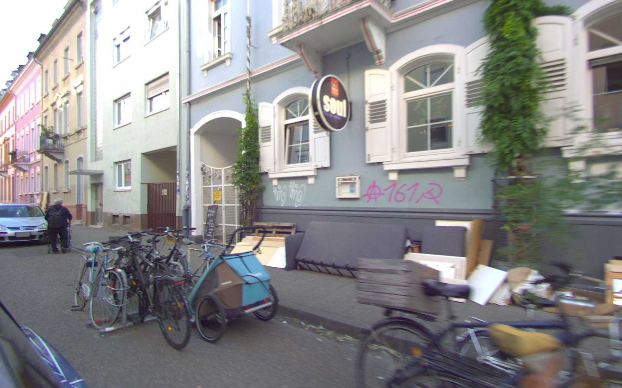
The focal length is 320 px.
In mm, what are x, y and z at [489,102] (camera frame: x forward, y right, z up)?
(4522, 2556, 1239)

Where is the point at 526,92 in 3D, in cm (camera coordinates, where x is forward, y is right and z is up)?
(418, 285, 126)

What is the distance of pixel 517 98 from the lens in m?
4.22

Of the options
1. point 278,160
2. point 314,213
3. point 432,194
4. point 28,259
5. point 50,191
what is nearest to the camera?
point 432,194

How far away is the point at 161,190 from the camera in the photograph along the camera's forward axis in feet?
43.9

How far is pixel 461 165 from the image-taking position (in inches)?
200

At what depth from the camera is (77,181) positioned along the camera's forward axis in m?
18.2

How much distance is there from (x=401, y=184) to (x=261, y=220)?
146 inches

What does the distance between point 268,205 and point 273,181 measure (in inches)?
23.2

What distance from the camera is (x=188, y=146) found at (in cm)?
1032

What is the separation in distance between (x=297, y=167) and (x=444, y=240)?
3.79 metres

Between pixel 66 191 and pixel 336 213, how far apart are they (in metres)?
19.4

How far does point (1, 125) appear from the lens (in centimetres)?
3703

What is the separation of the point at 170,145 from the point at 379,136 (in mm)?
8032

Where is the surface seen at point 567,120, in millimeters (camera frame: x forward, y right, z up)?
(4197, 3392, 920)

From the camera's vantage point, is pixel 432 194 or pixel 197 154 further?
pixel 197 154

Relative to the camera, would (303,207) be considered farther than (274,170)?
No

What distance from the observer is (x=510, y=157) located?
430 centimetres

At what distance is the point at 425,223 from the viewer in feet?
17.8

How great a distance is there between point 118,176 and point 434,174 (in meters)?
14.3

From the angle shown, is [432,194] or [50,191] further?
[50,191]

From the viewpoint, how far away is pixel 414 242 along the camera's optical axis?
5.29 meters

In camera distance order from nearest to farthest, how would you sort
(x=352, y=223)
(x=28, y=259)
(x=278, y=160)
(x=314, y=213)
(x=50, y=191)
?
(x=352, y=223), (x=314, y=213), (x=278, y=160), (x=28, y=259), (x=50, y=191)
